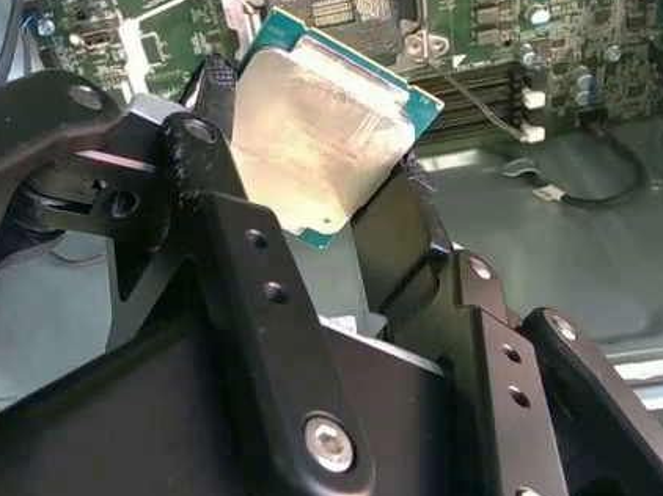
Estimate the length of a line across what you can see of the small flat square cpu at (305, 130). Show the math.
True size ~ 4.2 cm
Edge pixels: (236, 90), (386, 178)
Apparent size = sqrt((386 - 236)**2 + (178 - 90)**2) = 174 px
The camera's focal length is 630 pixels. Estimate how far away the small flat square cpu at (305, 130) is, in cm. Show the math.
Depth = focal length * true size / apparent size = 630 * 4.2 / 174 = 15.2 cm
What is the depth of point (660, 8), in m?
0.284
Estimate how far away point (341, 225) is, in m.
0.157
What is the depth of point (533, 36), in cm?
29.4
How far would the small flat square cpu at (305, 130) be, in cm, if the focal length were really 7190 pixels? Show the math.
Depth = focal length * true size / apparent size = 7190 * 4.2 / 174 = 173.6 cm
